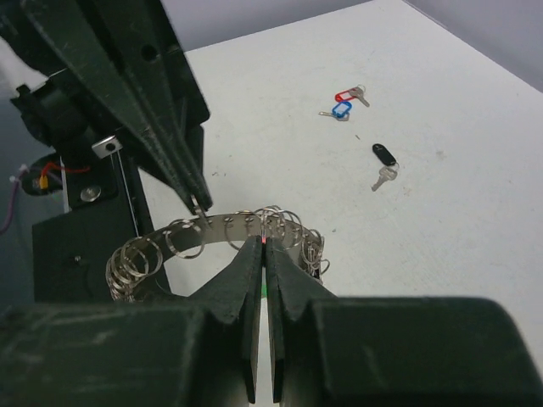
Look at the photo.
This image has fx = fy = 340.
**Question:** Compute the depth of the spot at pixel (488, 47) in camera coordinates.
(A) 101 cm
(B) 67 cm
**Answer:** (B) 67 cm

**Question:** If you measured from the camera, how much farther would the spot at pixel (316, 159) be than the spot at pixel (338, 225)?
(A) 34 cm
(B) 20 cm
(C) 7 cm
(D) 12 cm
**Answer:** (C) 7 cm

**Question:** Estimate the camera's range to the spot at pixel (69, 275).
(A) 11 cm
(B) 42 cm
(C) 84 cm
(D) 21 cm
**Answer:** (B) 42 cm

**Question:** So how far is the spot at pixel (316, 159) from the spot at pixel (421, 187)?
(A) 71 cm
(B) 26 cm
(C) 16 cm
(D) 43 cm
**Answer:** (C) 16 cm

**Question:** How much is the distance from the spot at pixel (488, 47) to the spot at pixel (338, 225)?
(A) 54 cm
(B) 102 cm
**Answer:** (A) 54 cm

